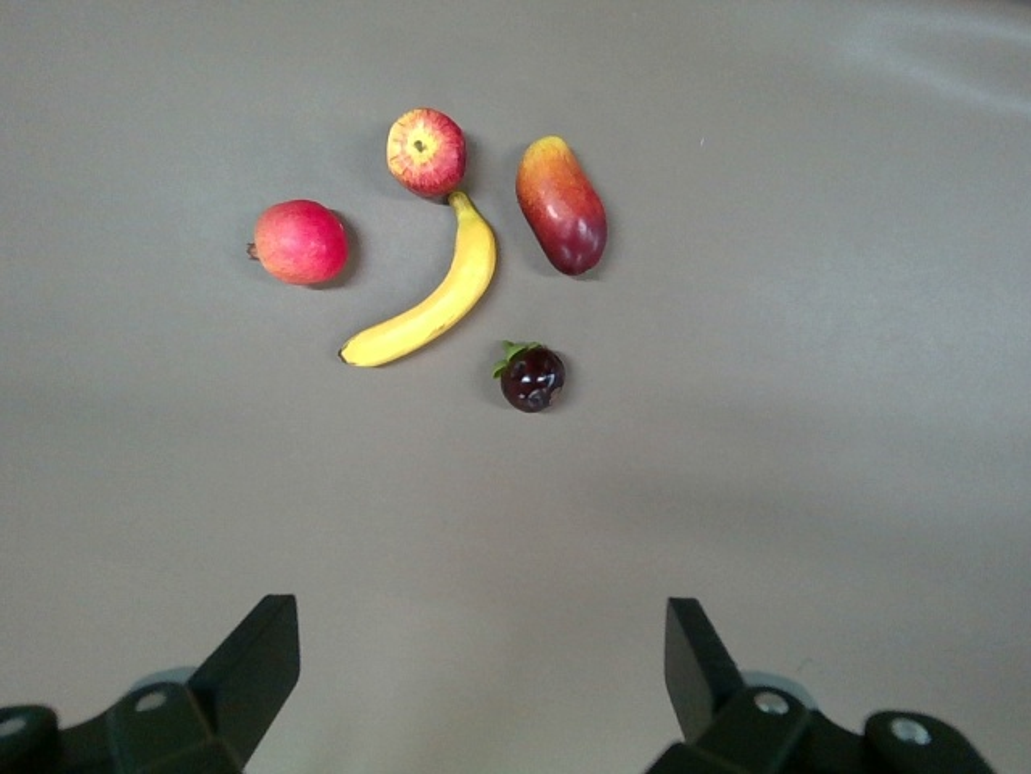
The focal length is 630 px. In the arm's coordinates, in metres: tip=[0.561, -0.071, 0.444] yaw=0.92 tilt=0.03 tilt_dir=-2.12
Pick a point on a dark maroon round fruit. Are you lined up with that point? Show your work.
Dark maroon round fruit: pixel (532, 378)
Where the gripper would land: (526, 415)
Gap right in the image ≈ 0.007 m
Gap up in the image ≈ 0.040 m
Image right, in the arm's axes = (cos(yaw), sin(yaw)) = (cos(0.92), sin(0.92)) = (0.606, 0.796)
Image up, in the arm's axes = (-sin(yaw), cos(yaw)) = (-0.796, 0.606)
Move = gap right × image right + gap up × image up = 0.007 × (0.606, 0.796) + 0.040 × (-0.796, 0.606) = (-0.028, 0.030) m
Target = tip + move = (0.561, -0.071) + (-0.028, 0.030) = (0.533, -0.041) m
Length of the move = √((-0.028)² + 0.030²) = 0.041 m
Lined up (within 0.02 m)? 0.041 ≥ 0.02, so no
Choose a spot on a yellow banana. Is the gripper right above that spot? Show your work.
Yellow banana: pixel (427, 307)
Where the gripper would land: (526, 415)
Gap right in the image ≈ -0.087 m
Gap up in the image ≈ 0.105 m
Image right, in the arm's axes = (cos(yaw), sin(yaw)) = (cos(0.92), sin(0.92)) = (0.606, 0.796)
Image up, in the arm's axes = (-sin(yaw), cos(yaw)) = (-0.796, 0.606)
Move = gap right × image right + gap up × image up = -0.087 × (0.606, 0.796) + 0.105 × (-0.796, 0.606) = (-0.136, -0.006) m
Target = tip + move = (0.561, -0.071) + (-0.136, -0.006) = (0.425, -0.077) m
Length of the move = √((-0.136)² + (-0.006)²) = 0.136 m
Lined up (within 0.02 m)? 0.136 ≥ 0.02, so no
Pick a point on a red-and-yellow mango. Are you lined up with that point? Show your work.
Red-and-yellow mango: pixel (563, 205)
Where the gripper would land: (526, 415)
Gap right in the image ≈ 0.035 m
Gap up in the image ≈ 0.188 m
Image right, in the arm's axes = (cos(yaw), sin(yaw)) = (cos(0.92), sin(0.92)) = (0.606, 0.796)
Image up, in the arm's axes = (-sin(yaw), cos(yaw)) = (-0.796, 0.606)
Move = gap right × image right + gap up × image up = 0.035 × (0.606, 0.796) + 0.188 × (-0.796, 0.606) = (-0.128, 0.142) m
Target = tip + move = (0.561, -0.071) + (-0.128, 0.142) = (0.433, 0.071) m
Length of the move = √((-0.128)² + 0.142²) = 0.191 m
Lined up (within 0.02 m)? 0.191 ≥ 0.02, so no
